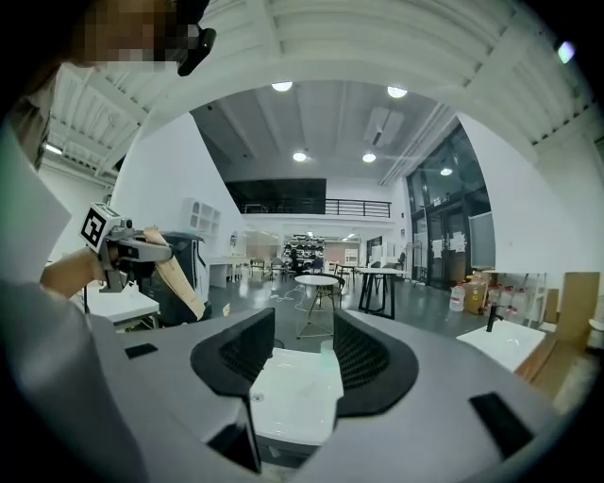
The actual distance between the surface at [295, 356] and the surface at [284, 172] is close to 7.48 metres.
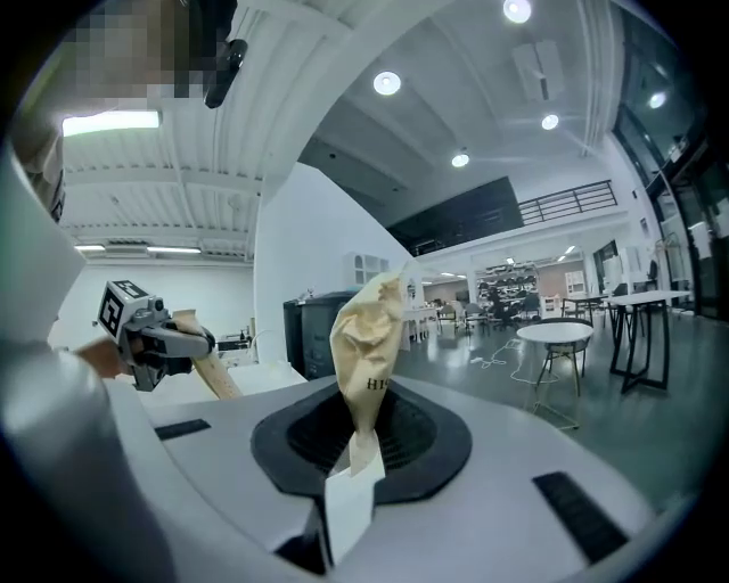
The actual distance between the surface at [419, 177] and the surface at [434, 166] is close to 0.77 metres.
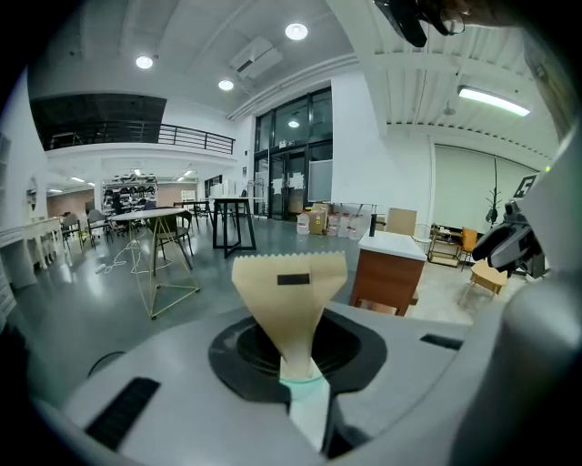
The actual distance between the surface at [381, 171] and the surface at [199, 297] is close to 3.85 metres.
